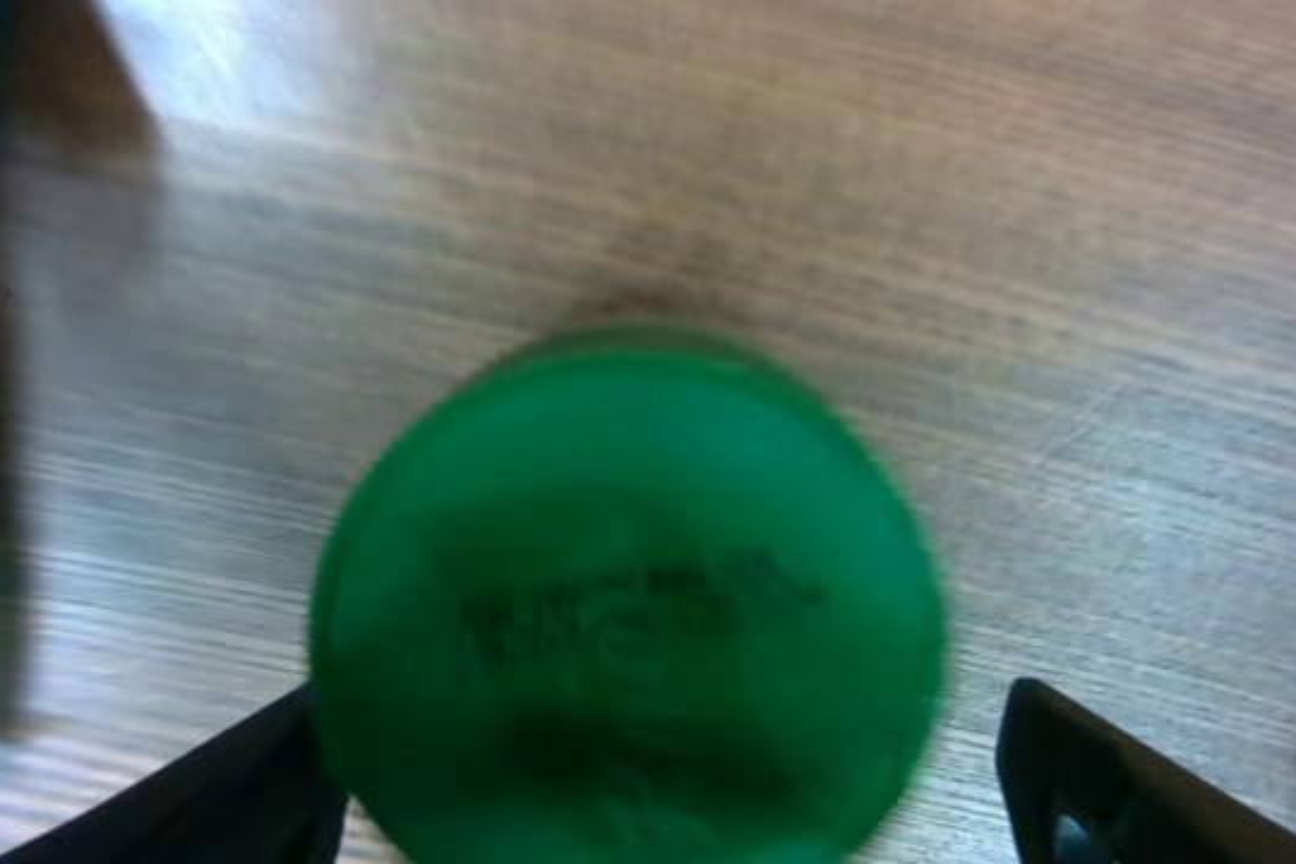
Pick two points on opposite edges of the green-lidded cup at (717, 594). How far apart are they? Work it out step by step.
True span ~ 6.0 cm
Edges: (315, 594), (939, 594)
Span in pixels = 939 - 315 = 624 px
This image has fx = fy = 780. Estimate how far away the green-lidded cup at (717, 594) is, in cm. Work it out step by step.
Depth = focal length * true span / span in pixels = 780 * 6.0 / 624 = 7.5 cm
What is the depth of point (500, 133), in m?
0.148
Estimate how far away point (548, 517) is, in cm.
7.2
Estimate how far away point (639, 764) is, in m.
0.076
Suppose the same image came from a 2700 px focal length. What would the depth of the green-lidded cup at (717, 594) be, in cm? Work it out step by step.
Depth = focal length * true span / span in pixels = 2700 * 6.0 / 624 = 26.0 cm
